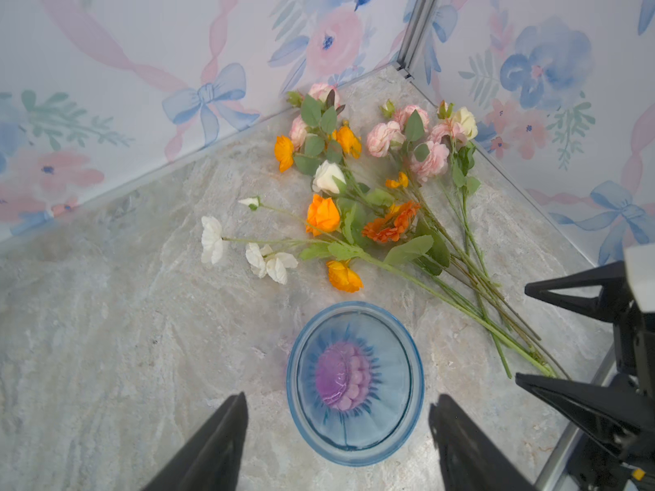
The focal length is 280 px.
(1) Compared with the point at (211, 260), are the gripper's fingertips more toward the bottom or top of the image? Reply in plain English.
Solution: The gripper's fingertips are closer to the bottom edge than the point at (211, 260).
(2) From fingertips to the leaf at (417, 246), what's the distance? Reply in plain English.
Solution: Straight-line range from the fingertips to the leaf at (417, 246): 354 mm.
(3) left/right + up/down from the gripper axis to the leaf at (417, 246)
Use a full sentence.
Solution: To center the leaf at (417, 246) on the tool axis, the gripper moves 125 mm to the right and 95 mm down.
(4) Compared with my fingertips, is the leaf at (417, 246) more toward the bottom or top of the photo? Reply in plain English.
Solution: The leaf at (417, 246) is closer to the top edge than the fingertips.
